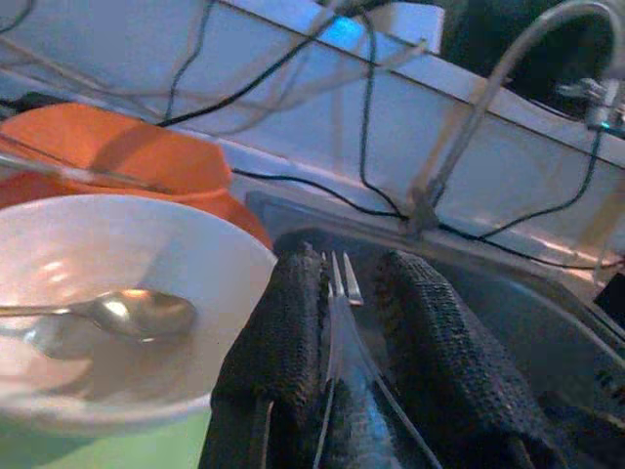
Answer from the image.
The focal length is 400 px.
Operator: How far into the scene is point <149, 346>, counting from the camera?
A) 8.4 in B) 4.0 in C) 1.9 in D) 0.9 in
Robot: A) 8.4 in
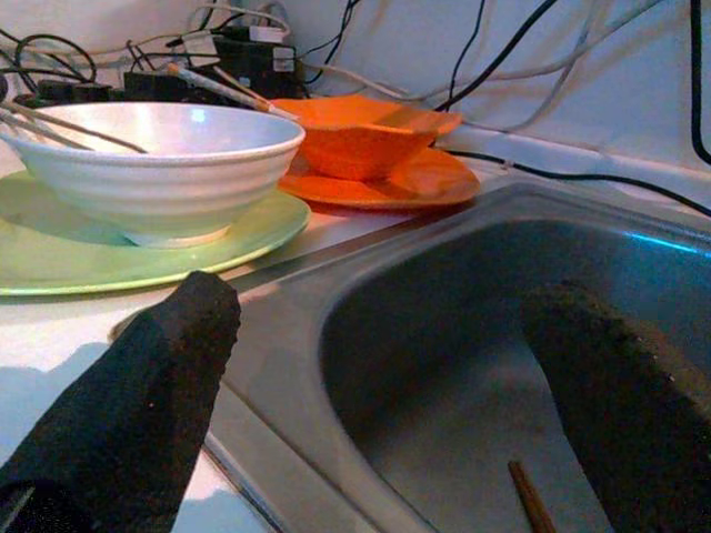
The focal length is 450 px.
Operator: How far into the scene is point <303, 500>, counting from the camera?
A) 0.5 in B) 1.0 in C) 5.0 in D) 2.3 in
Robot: C) 5.0 in
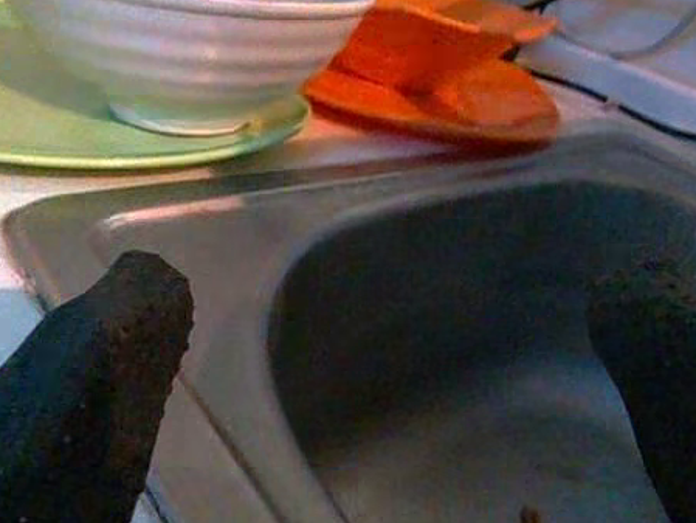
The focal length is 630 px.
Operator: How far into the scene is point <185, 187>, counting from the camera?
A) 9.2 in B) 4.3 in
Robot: A) 9.2 in
